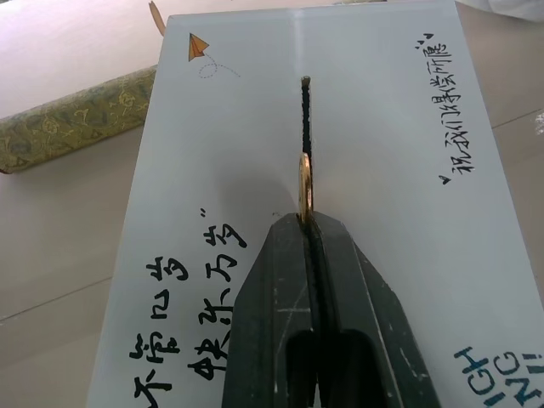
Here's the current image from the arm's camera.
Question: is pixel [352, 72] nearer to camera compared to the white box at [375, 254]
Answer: no

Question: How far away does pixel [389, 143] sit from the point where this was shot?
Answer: about 11.3 cm

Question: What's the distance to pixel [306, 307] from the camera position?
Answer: about 6.1 cm

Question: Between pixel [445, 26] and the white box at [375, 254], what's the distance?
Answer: about 9.8 cm

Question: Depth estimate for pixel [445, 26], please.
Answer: about 13.1 cm

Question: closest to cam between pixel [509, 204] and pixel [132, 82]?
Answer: pixel [509, 204]

